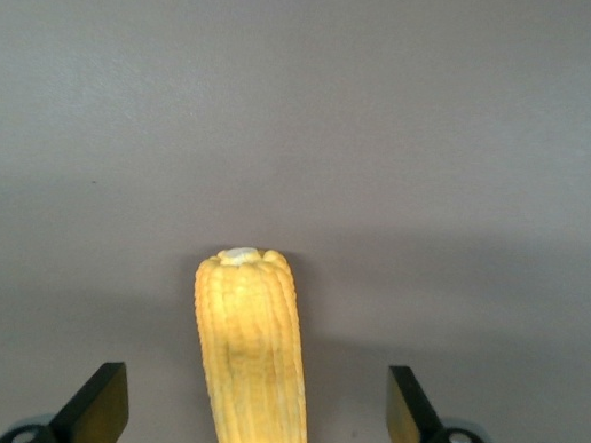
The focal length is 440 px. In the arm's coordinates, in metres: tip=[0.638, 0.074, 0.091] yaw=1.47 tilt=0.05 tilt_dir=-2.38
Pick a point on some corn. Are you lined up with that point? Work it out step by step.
Corn: at (245, 287)
Where the gripper would land: (270, 332)
Error right in the image: about -0.011 m
Error up in the image: about 0.021 m
Image right, in the arm's axes = (cos(yaw), sin(yaw)) = (cos(1.47), sin(1.47)) = (0.101, 0.995)
Image up, in the arm's axes = (-sin(yaw), cos(yaw)) = (-0.995, 0.101)
Move = error right * image right + error up * image up = -0.011 * (0.101, 0.995) + 0.021 * (-0.995, 0.101) = (-0.022, -0.009) m
New position = tip + move = (0.638, 0.074) + (-0.022, -0.009) = (0.616, 0.065) m
Distance to move = sqrt((-0.022)^2 + (-0.009)^2) = 0.024 m
Lined up (within 0.02 m)? 0.024 >= 0.02, so no
